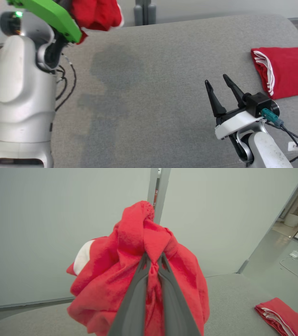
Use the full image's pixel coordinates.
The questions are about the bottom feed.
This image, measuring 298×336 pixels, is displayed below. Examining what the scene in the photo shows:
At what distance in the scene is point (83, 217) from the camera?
480 millimetres

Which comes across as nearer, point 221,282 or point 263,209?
point 221,282

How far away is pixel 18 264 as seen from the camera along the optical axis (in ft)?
1.674

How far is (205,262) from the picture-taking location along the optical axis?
0.900 metres

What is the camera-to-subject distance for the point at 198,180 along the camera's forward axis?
526mm

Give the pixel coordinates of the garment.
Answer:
[103, 281]

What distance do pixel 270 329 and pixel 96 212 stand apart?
77.9 centimetres

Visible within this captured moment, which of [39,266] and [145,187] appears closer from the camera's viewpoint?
[145,187]

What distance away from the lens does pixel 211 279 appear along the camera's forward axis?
1.882ft

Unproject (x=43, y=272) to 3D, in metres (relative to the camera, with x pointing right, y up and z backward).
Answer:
(-0.514, -0.100, -0.567)

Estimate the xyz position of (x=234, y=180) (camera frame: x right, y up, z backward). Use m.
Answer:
(0.435, 0.366, -0.569)

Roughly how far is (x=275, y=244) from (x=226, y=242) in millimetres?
2464

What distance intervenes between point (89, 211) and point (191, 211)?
0.489 meters

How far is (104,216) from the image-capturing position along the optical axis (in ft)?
1.647

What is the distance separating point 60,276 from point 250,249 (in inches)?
54.55

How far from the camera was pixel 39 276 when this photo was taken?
22.61 inches

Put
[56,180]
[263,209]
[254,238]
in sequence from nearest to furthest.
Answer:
[56,180] → [263,209] → [254,238]

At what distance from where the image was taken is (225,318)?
0.398 meters
